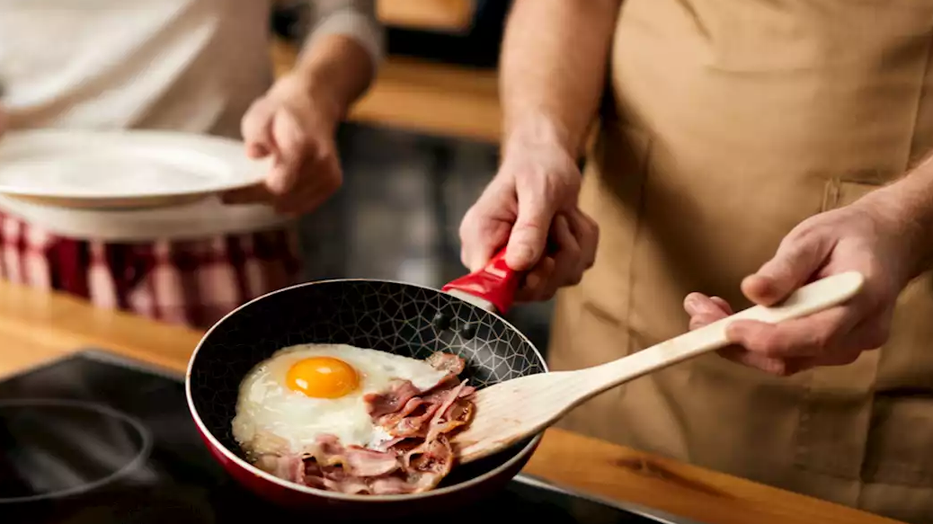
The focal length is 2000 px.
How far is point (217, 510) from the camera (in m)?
1.162
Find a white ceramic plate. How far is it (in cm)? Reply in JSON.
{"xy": [102, 167], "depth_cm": 154.9}
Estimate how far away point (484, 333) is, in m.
1.208
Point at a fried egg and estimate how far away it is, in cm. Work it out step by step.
Position in the image: (318, 397)
Edge pixels: (233, 420), (442, 371)
Size in the image = √((442 - 233)² + (420 - 371)²) = 215 px
Actual size ≈ 12.7 cm
Distance = focal length × actual size / size in the image = 2000 × 12.7 / 215 = 118.1 cm
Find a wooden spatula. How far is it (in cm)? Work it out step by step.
Position in the image: (577, 386)
Edge pixels: (453, 441), (864, 279)
Size in the image = √((864 - 453)² + (441 - 279)²) = 442 px
Actual size ≈ 24.2 cm
Distance = focal length × actual size / size in the image = 2000 × 24.2 / 442 = 109.5 cm
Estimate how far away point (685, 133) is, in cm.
139.2
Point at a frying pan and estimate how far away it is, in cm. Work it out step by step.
Position in the image: (366, 329)
Edge pixels: (186, 391), (535, 350)
Size in the image = √((535 - 186)² + (391 - 350)²) = 351 px
Actual size ≈ 21.2 cm
Distance = focal length × actual size / size in the image = 2000 × 21.2 / 351 = 120.8 cm
